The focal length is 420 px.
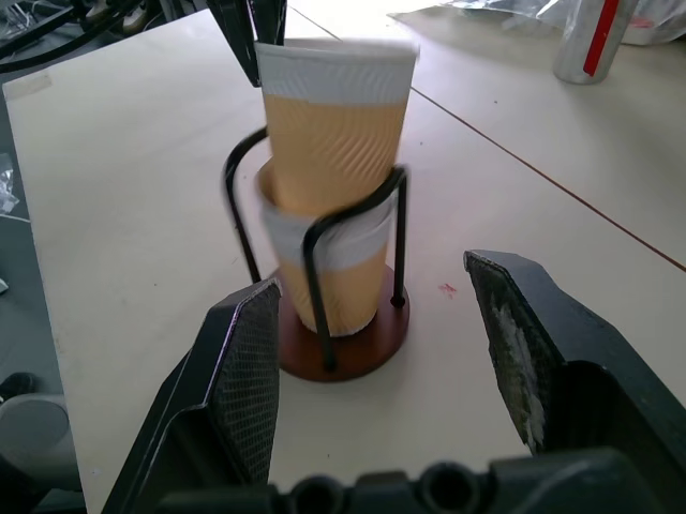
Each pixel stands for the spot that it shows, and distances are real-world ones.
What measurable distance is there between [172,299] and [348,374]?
139 millimetres

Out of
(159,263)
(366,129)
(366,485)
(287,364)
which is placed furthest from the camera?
(159,263)

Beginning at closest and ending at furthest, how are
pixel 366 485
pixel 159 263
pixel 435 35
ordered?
pixel 366 485 < pixel 159 263 < pixel 435 35

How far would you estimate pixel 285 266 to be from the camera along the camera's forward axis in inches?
8.75

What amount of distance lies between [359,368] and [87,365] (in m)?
0.18

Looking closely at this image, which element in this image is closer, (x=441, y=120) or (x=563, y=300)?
(x=563, y=300)

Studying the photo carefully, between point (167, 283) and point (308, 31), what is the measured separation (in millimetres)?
406

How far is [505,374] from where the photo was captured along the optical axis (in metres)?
0.08

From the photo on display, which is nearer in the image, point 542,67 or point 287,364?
point 287,364

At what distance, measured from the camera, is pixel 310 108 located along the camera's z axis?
16.4 centimetres

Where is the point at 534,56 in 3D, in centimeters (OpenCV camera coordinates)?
(22.2, -22.7, 47.4)

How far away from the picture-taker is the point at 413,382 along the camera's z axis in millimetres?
257

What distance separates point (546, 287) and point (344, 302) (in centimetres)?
17.2

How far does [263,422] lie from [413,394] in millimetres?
189

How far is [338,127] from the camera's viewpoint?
0.17 metres

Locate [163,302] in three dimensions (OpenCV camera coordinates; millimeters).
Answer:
(-125, 33, 301)

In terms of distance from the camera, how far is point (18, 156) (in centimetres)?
42.8

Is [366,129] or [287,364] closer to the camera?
[366,129]

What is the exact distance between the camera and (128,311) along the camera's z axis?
0.30 m

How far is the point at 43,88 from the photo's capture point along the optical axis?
51.4 centimetres

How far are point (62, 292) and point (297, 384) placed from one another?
195 millimetres

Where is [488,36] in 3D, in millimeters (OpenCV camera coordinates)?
(183, -267, 510)

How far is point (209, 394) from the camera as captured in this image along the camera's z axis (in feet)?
0.21
